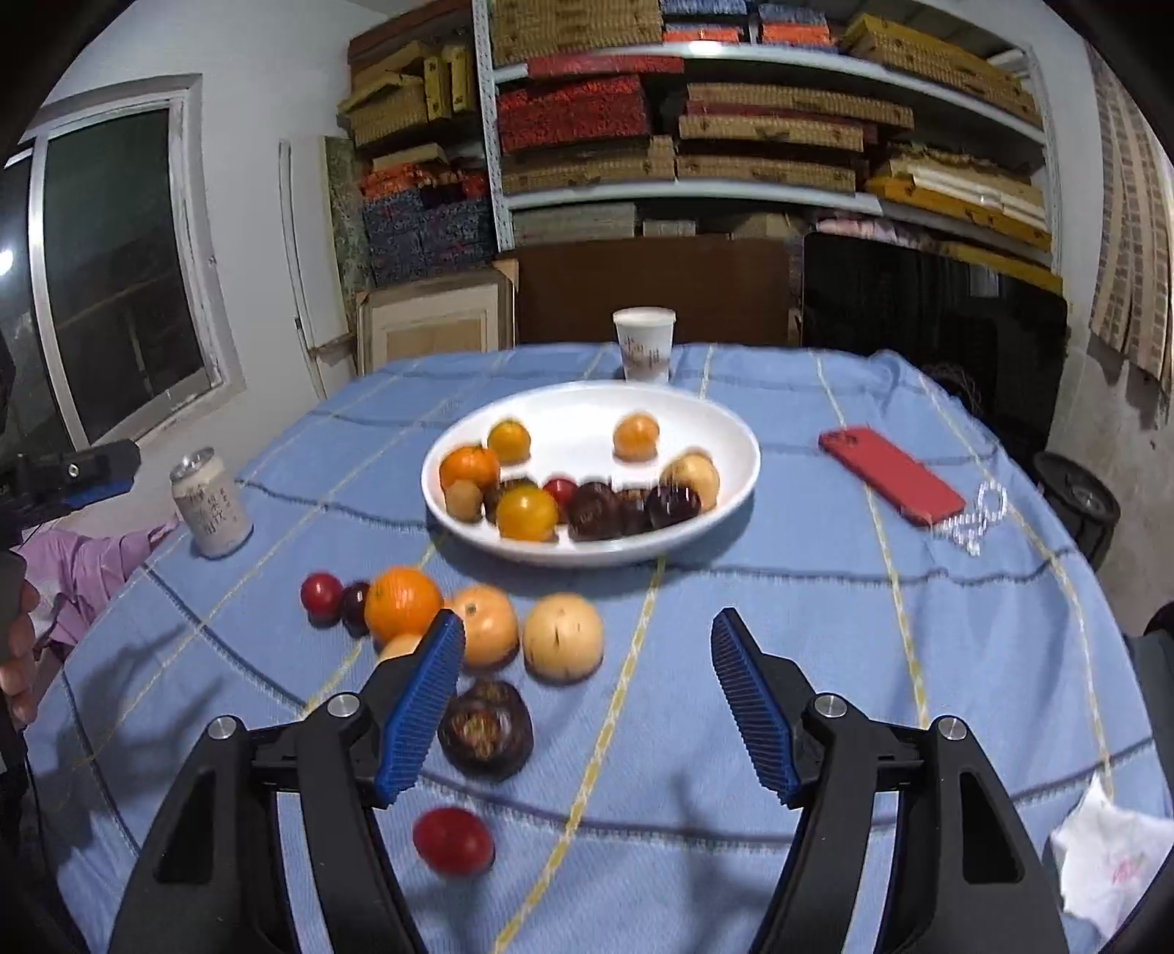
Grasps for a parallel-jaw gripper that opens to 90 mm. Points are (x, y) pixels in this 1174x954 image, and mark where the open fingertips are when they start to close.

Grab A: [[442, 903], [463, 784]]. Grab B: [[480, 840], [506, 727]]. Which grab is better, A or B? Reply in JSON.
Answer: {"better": "A", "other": "finger_hits_object"}

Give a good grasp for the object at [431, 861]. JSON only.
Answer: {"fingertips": [[426, 892], [491, 798]]}

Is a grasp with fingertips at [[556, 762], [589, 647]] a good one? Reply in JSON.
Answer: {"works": false, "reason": "finger_hits_object"}

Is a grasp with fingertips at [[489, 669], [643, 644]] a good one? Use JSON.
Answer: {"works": true}

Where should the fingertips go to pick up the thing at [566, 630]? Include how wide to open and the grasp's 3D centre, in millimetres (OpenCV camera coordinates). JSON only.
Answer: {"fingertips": [[506, 660], [624, 637]], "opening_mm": 62, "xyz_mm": [-13, 76, 221]}

